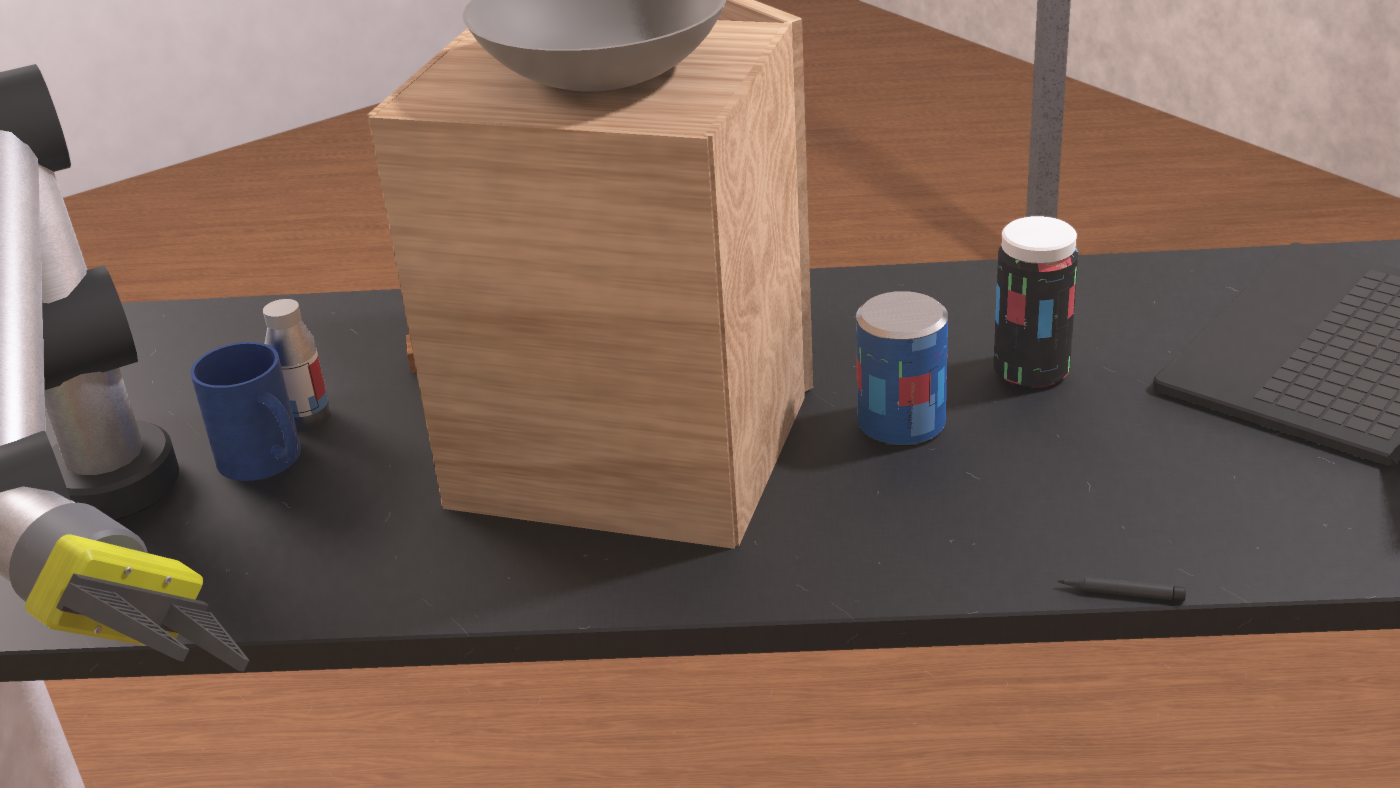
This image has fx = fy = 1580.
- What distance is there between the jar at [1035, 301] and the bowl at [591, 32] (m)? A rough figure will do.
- approximately 0.4 metres
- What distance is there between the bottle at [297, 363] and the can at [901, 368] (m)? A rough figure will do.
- approximately 0.5 metres
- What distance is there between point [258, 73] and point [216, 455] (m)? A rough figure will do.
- approximately 3.2 metres
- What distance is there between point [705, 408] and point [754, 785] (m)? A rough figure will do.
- approximately 1.2 metres
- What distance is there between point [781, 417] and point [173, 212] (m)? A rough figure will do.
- approximately 3.1 metres
